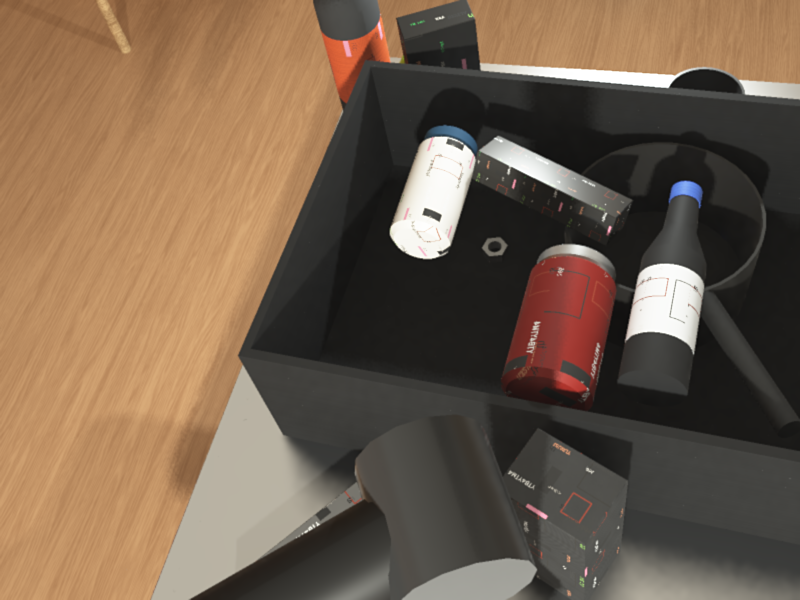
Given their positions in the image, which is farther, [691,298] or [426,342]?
[426,342]

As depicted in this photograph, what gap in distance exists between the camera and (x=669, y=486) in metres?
0.865

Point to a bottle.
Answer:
(666, 307)

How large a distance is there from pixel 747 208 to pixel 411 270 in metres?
0.378

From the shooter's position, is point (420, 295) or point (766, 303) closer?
point (766, 303)

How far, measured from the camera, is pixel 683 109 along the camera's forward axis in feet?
3.312

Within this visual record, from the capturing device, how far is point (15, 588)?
1732mm

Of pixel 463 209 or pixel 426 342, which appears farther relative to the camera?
pixel 463 209

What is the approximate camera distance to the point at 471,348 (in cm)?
105.7

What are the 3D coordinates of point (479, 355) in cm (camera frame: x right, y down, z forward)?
(8.7, 6.1, 105.1)

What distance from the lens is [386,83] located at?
1.106 meters

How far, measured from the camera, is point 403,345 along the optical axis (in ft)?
3.520

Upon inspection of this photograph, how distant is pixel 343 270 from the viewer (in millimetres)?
1109

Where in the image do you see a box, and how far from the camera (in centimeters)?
(552, 190), 96.1 centimeters

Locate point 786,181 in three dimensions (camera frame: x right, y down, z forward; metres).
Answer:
(0.425, -0.130, 1.054)

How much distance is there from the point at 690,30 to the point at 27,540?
71.61 inches

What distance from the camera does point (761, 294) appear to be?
1040mm

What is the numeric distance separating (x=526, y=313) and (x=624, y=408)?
187mm

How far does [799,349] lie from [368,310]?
467mm
